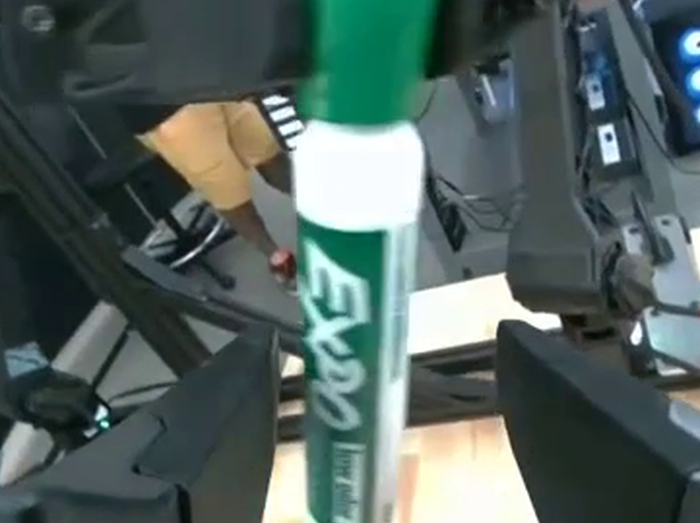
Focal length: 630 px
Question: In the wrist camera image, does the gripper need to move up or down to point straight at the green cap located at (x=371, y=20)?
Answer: Up.

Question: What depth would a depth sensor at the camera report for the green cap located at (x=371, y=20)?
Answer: 2.6 in.

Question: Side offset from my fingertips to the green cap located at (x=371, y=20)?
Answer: 0.3 in to the left.

